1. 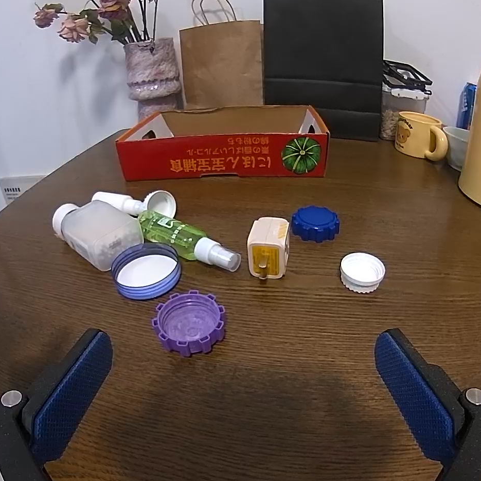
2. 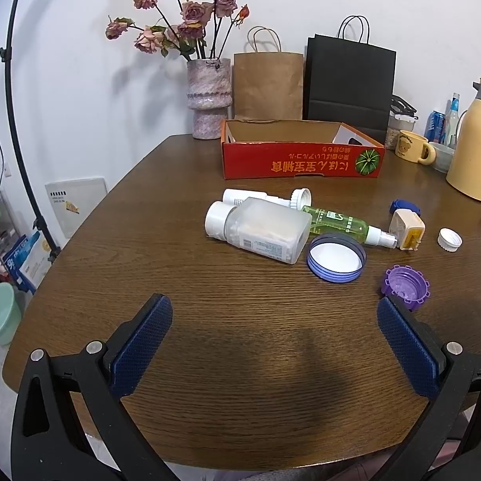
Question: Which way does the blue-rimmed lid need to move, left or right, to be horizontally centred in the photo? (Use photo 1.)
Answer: right

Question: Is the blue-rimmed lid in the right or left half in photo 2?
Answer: right

